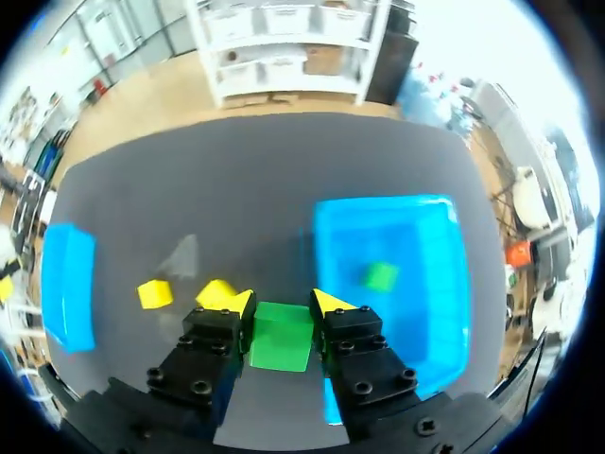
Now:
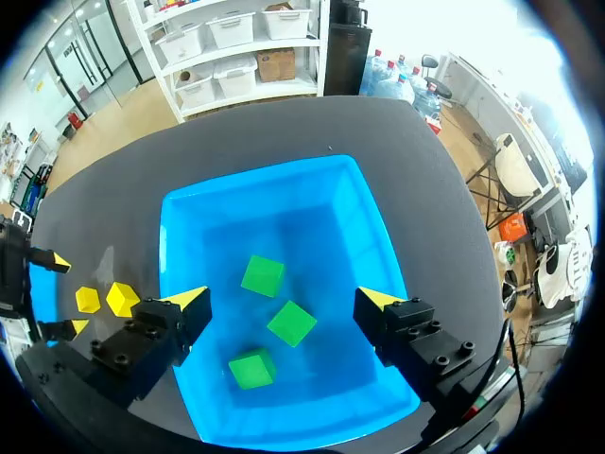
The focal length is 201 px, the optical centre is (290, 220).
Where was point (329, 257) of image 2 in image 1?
[411, 266]
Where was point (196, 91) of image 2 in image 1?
[239, 72]
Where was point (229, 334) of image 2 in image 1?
hidden
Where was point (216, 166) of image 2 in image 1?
[320, 172]
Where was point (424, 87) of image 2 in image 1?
[460, 107]
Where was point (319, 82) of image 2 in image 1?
[363, 84]
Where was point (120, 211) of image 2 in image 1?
[199, 196]
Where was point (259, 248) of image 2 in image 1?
[365, 254]
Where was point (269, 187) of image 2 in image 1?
[394, 212]
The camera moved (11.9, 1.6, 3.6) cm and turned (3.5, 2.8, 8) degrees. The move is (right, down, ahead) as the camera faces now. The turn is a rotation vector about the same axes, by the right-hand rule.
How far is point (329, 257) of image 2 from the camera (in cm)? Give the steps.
In image 1: (411, 266)
Lens distortion: too large to triangulate
Depth by eye ≈ 19.4 cm
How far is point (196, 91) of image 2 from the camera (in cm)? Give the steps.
In image 1: (239, 72)
Lens distortion: too large to triangulate
Depth by eye ≈ 104.2 cm
